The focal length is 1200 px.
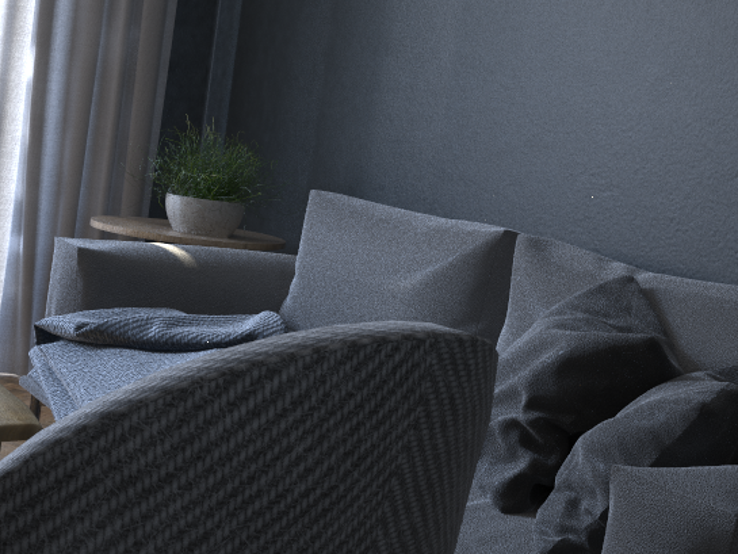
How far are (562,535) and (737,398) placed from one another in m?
0.30

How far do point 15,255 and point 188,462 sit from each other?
3.61m

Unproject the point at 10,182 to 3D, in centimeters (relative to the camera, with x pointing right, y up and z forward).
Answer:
(-119, 32, 401)

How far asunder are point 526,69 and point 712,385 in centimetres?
154

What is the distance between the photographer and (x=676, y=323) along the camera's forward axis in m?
2.04

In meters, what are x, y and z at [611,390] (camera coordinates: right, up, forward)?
(0.35, -0.17, 1.75)

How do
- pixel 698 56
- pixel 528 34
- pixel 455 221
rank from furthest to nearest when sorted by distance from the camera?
1. pixel 528 34
2. pixel 455 221
3. pixel 698 56

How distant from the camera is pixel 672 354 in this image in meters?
1.97

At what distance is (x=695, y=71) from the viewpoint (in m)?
2.51

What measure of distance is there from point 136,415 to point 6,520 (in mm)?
90

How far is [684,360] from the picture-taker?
6.48ft

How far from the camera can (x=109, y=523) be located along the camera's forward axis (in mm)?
666

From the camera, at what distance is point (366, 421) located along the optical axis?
71 cm

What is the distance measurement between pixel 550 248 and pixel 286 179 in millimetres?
1686

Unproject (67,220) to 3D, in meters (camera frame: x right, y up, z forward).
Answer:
(-1.03, 0.20, 4.13)

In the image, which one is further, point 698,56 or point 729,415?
point 698,56

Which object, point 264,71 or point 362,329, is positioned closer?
point 362,329

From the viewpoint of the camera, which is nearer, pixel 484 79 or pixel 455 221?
pixel 455 221

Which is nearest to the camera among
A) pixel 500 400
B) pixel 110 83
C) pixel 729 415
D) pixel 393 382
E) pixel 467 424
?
pixel 393 382

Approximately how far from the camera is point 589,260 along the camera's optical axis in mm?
2377

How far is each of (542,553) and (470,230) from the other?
1.14m

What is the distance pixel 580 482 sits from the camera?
1644 millimetres

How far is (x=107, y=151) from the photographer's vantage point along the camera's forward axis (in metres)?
4.15
